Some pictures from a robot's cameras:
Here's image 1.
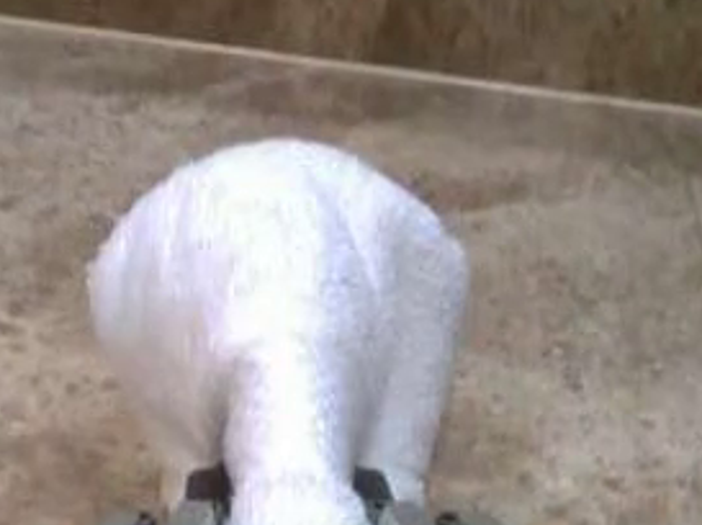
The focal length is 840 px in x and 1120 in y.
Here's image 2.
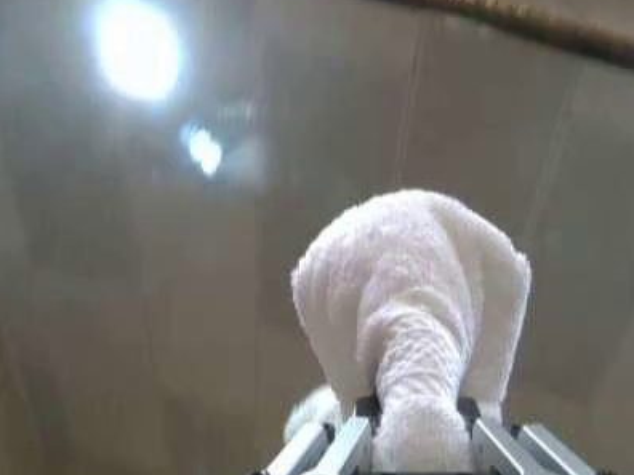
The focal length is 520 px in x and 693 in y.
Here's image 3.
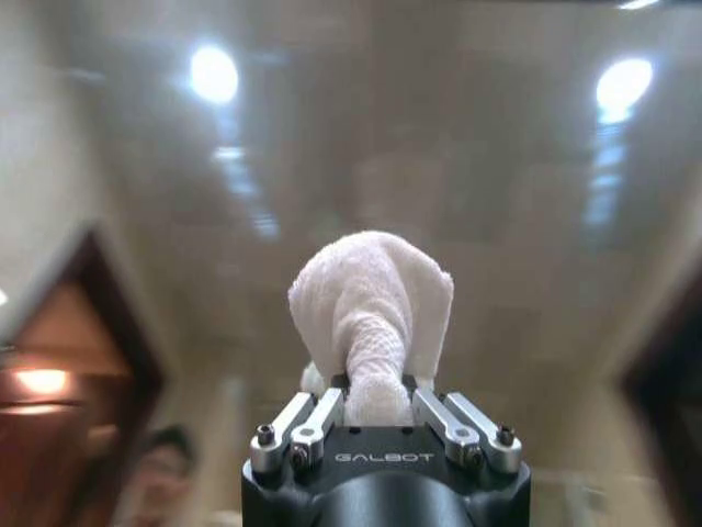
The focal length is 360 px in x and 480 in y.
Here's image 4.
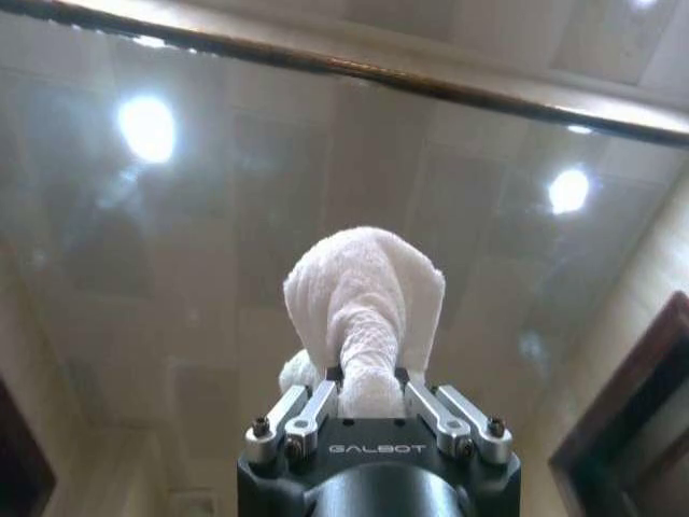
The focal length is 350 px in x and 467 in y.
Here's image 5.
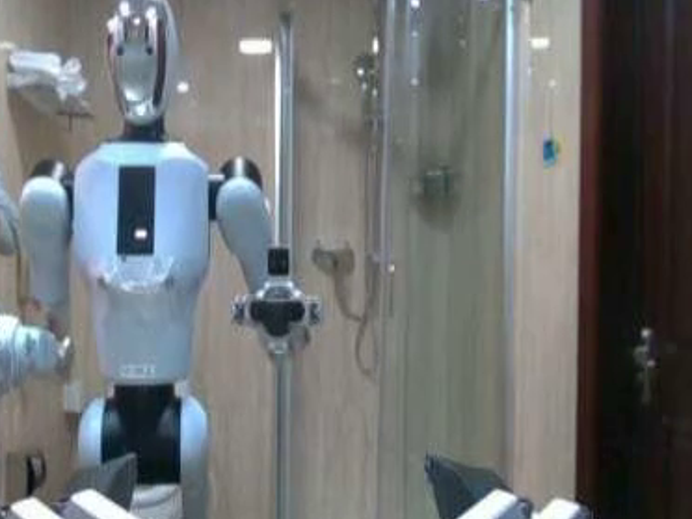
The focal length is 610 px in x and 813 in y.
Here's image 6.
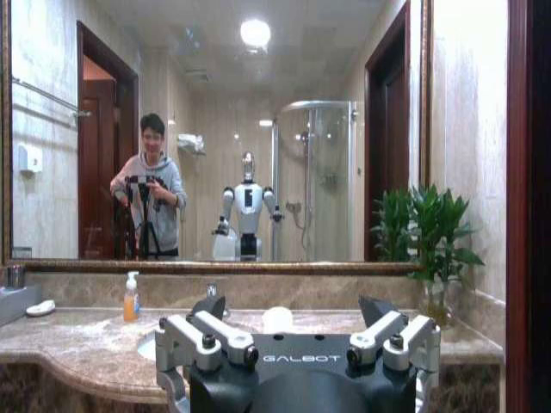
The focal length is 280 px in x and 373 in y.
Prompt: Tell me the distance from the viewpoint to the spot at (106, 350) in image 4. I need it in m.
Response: 1.178

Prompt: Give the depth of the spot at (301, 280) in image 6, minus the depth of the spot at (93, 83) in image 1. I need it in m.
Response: 0.703

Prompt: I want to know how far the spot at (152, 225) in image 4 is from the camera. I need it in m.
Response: 0.974

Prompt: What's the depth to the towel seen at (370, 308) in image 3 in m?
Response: 0.197

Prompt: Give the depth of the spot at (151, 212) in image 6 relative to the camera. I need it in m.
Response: 1.930

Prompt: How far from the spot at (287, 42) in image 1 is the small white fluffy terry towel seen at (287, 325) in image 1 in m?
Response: 0.243

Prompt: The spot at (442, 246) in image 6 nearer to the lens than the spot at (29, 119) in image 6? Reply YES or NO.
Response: YES

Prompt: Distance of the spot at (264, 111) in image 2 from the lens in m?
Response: 0.901

